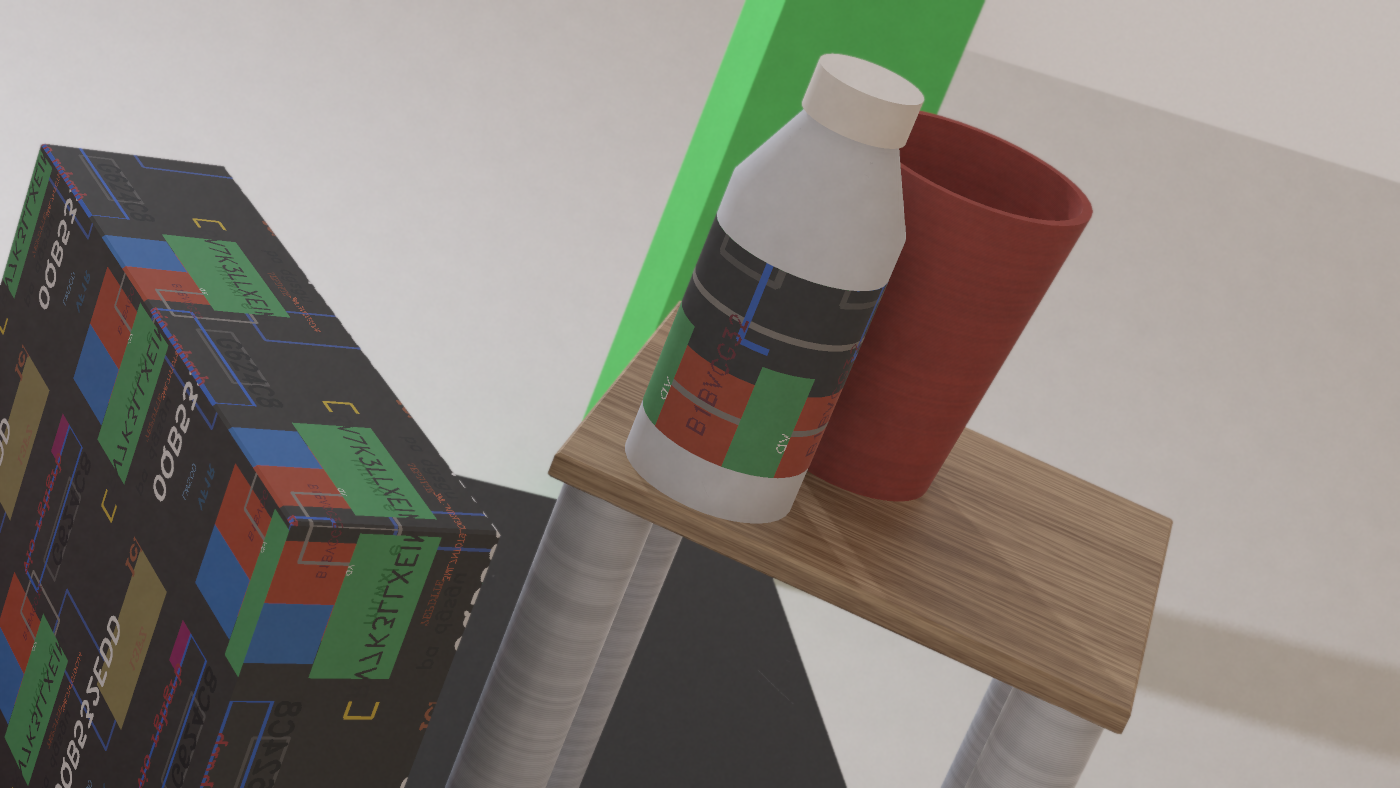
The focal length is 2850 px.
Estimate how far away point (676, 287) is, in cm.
318.6
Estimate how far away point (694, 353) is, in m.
0.773
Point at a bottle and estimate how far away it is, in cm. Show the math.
Position in the image: (780, 300)
Opposite edges: (692, 508), (878, 66)
Span in the image = √((878 − 692)² + (508 − 66)²) = 480 px
Real span ≈ 13.1 cm
Distance = focal length × real span / span in the image = 2850 × 13.1 / 480 = 77.8 cm
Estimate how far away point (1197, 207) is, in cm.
539.5
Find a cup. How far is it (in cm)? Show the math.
Position in the image: (948, 304)
Opposite edges: (832, 484), (1015, 145)
Span in the image = √((1015 − 832)² + (484 − 145)²) = 385 px
Real span ≈ 11.6 cm
Distance = focal length × real span / span in the image = 2850 × 11.6 / 385 = 85.9 cm
